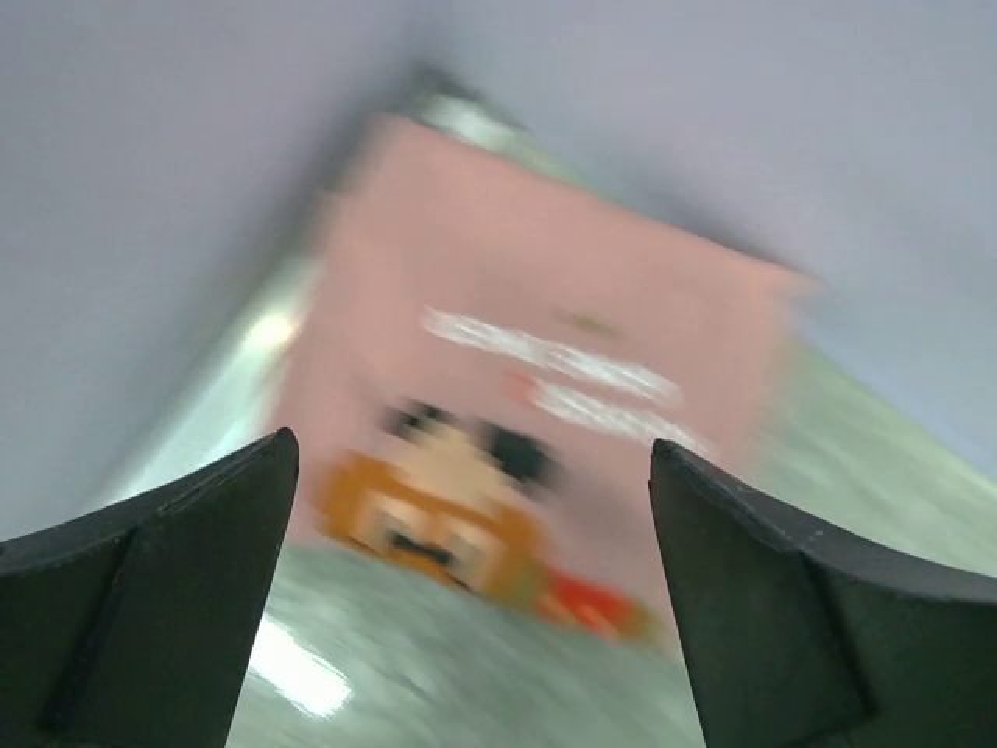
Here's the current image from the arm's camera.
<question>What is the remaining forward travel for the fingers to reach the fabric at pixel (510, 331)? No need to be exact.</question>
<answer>Roughly 15 cm.</answer>
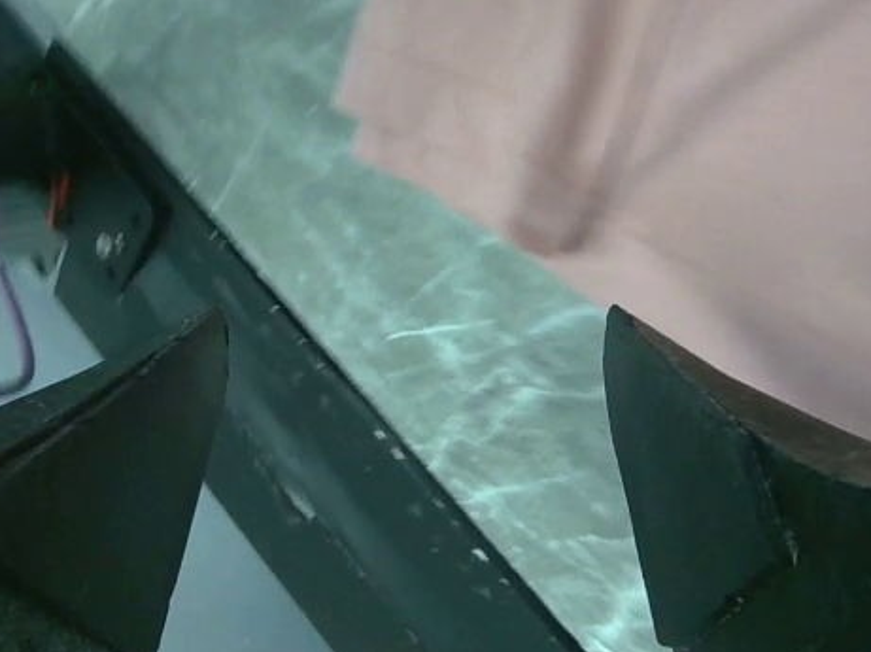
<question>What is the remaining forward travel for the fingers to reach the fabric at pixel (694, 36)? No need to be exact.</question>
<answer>Roughly 10 cm.</answer>
